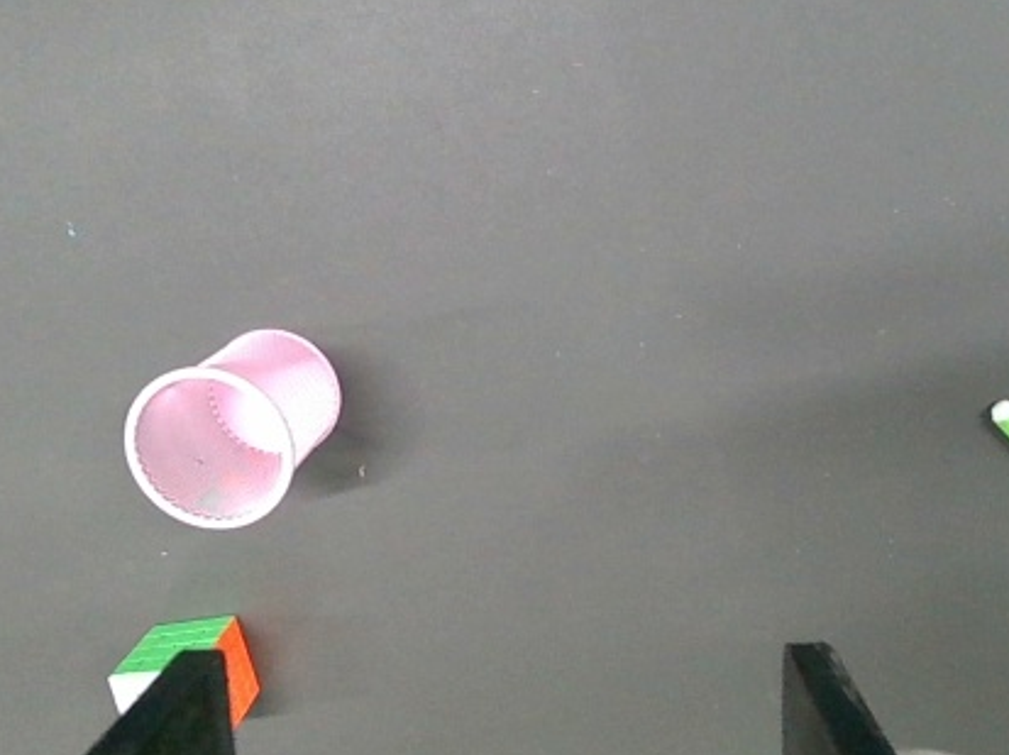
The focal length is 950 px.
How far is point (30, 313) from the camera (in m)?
0.580
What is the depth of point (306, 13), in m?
0.521
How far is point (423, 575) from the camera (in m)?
0.613
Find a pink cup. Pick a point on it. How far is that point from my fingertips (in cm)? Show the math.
Where the fingertips would meet: at (509, 708), depth ≈ 16.4 cm
Pink cup: at (216, 436), depth ≈ 56.4 cm
Ahead = object depth − fingertip depth = 56.4 − 16.4 = 40.0 cm
Right of the fingertips ≈ -20.0 cm
Down from the fingertips ≈ -1.1 cm
Total distance = √(ahead² + right² + down²) = √(40.0² + (-20.0)² + (-1.1)²) = 44.7 cm
